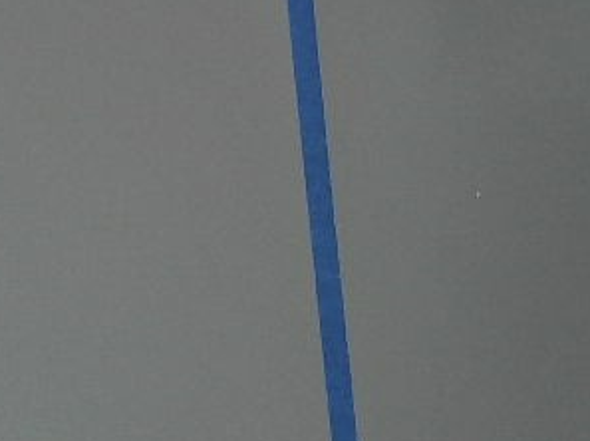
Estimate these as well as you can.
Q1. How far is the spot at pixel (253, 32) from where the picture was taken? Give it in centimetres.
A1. 34.7 centimetres, roughly.

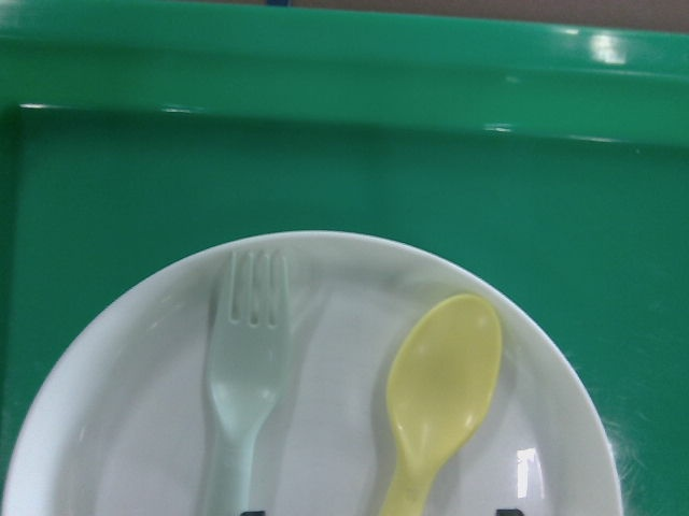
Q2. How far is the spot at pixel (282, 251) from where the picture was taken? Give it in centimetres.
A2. 15.6 centimetres, roughly.

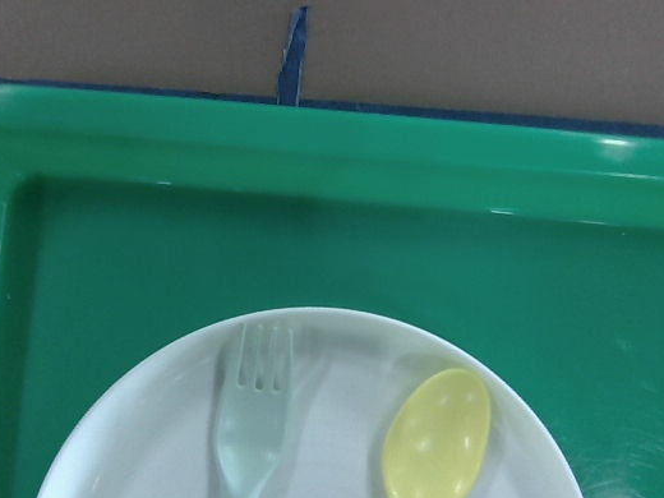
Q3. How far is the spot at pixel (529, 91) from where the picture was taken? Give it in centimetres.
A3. 22.6 centimetres, roughly.

